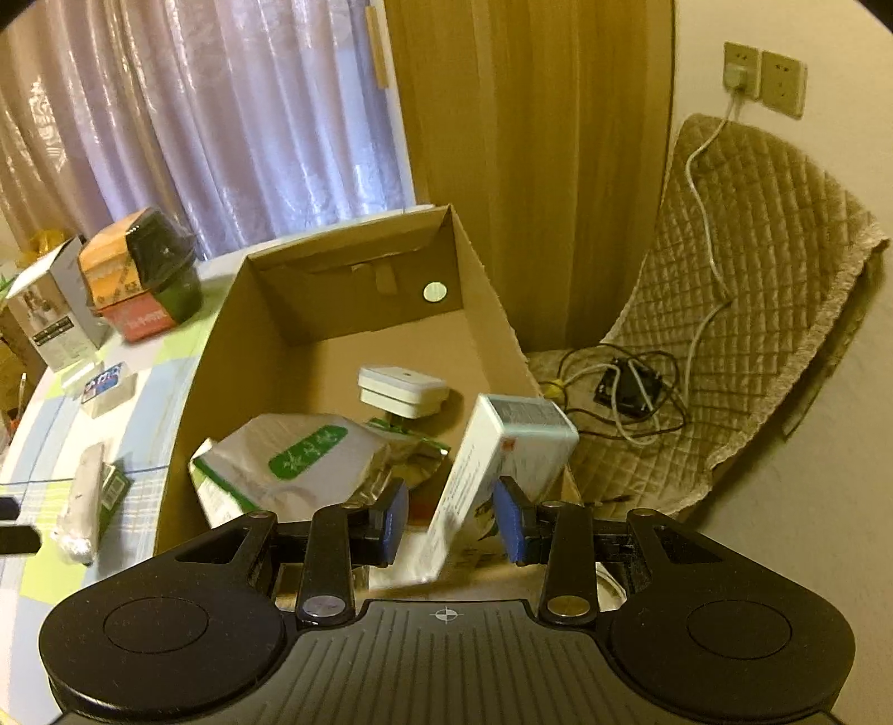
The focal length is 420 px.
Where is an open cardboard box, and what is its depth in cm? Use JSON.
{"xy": [222, 357], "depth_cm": 29.4}
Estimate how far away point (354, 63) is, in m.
1.04
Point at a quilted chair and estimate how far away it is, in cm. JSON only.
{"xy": [725, 334], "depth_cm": 52.7}
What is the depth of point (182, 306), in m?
0.52
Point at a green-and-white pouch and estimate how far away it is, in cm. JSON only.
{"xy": [291, 457], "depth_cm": 22.6}
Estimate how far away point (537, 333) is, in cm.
94.5
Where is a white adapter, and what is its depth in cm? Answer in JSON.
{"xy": [402, 387], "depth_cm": 32.1}
